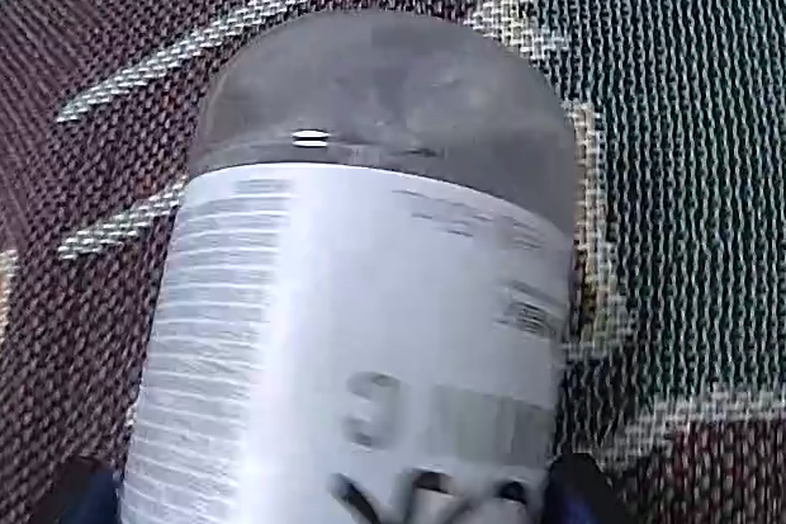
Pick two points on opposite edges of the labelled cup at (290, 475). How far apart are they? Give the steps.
True size: about 5.5 cm
Edges: (125, 448), (542, 517)
Size in the image = sqrt((542 - 125)^2 + (517 - 448)^2) = 423 px
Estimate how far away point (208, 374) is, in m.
0.09
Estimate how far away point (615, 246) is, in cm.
13.7
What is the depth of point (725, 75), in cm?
13.7
